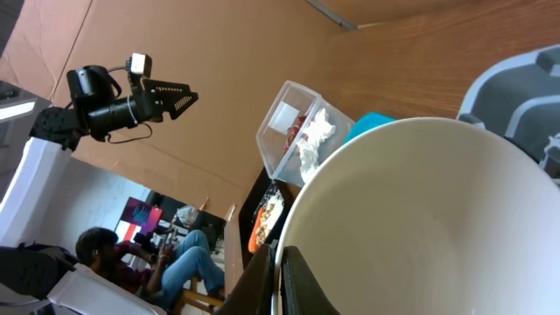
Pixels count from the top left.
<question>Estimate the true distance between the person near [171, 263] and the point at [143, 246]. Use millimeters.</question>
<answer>~616 mm</answer>
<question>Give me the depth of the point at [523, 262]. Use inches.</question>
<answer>~4.6 in</answer>
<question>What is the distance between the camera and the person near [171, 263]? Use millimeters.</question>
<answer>~2163 mm</answer>
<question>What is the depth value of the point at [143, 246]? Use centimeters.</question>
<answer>~261.3 cm</answer>
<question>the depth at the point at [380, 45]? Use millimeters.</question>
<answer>~598 mm</answer>
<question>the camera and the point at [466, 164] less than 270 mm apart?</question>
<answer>yep</answer>
